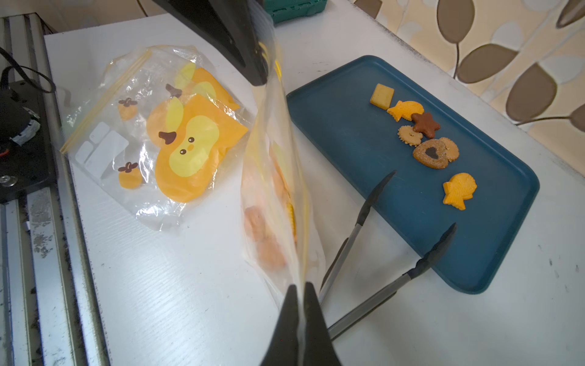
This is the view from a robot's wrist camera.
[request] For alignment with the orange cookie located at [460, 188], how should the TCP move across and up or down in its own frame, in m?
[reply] right: 0.241 meters / down: 0.059 meters
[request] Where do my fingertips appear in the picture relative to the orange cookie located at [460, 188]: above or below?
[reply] below
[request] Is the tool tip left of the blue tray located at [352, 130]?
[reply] yes
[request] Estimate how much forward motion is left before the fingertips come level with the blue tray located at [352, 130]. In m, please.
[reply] 0.288 meters
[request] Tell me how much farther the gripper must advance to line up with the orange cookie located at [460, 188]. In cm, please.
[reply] 20.7 centimeters
